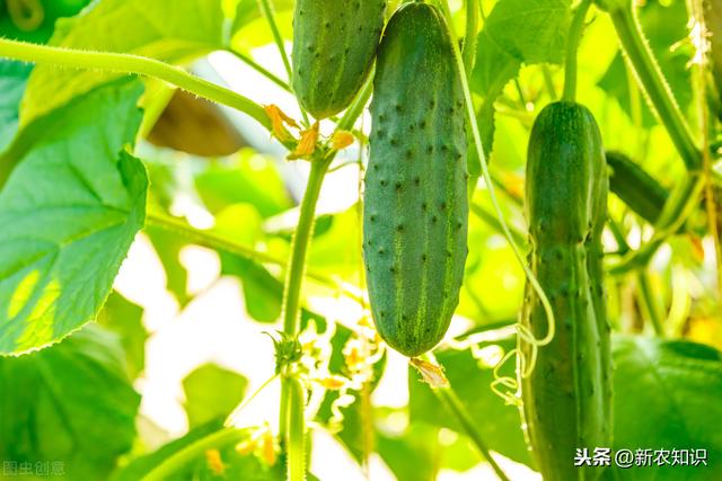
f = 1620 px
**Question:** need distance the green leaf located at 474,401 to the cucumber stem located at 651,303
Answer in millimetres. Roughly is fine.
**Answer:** The estimated distance from the cucumber stem located at 651,303 to the green leaf located at 474,401 is 145 mm.

